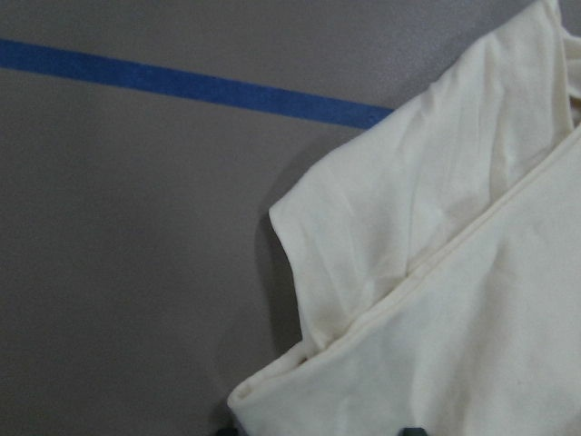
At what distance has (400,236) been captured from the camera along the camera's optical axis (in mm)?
151

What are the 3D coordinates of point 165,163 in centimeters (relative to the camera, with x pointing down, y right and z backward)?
(-2.0, -4.4, -14.8)

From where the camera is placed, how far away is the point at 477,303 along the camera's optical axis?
0.157m

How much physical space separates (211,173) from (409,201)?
0.235 feet

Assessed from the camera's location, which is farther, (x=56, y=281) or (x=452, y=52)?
(x=452, y=52)

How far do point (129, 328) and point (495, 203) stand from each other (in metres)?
0.137

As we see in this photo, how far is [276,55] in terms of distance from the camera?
0.155 metres

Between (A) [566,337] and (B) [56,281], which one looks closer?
(B) [56,281]

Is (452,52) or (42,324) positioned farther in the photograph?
(452,52)

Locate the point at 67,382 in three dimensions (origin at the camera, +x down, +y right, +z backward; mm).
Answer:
(53, -73, -138)

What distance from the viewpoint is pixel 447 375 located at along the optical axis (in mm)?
152

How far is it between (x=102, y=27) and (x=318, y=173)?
9.1 centimetres

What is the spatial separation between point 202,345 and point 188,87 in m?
0.091

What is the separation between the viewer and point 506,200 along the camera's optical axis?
15.6cm

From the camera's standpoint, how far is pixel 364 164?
0.149m

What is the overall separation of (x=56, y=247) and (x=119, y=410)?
0.058 meters

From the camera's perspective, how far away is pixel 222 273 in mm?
148

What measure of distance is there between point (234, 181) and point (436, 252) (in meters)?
0.077

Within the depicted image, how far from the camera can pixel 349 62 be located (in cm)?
15.9

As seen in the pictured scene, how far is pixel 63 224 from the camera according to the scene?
14.1cm

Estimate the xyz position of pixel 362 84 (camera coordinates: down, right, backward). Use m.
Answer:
(-0.051, 0.027, -0.159)
